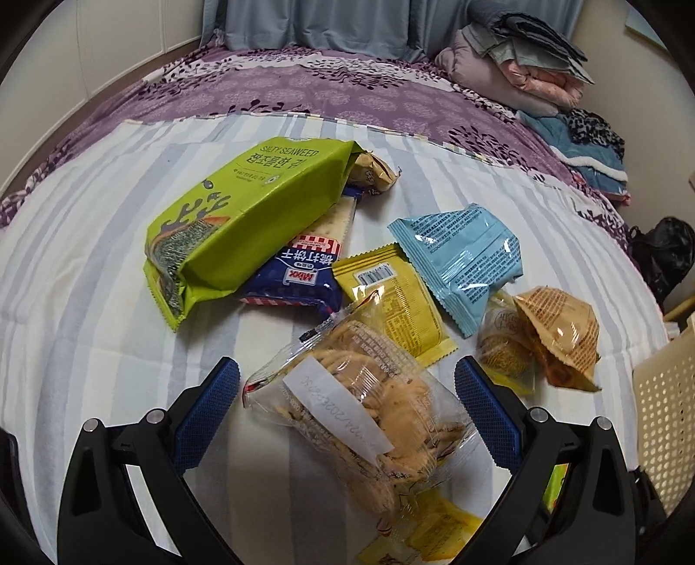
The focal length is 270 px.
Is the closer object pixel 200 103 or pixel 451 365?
pixel 451 365

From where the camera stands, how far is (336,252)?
15.3cm

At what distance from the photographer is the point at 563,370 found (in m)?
0.108

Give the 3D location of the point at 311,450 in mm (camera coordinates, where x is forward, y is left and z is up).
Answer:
(113, 16, -81)

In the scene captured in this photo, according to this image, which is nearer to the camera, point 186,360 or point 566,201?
point 186,360

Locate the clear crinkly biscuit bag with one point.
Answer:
(360, 391)

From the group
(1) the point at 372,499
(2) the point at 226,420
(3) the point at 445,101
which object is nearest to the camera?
(1) the point at 372,499

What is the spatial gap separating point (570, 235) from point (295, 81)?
2.387ft

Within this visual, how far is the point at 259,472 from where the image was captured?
0.102 metres

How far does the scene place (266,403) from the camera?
0.104 metres

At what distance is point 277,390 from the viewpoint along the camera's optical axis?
102 millimetres

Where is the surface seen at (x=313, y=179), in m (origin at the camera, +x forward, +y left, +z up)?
(0.130, 0.016, 0.054)

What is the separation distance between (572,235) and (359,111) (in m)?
0.477

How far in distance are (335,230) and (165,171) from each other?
0.213 meters

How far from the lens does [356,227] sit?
0.654ft

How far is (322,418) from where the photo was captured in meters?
0.090

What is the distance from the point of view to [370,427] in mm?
87

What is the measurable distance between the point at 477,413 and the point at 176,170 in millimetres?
316
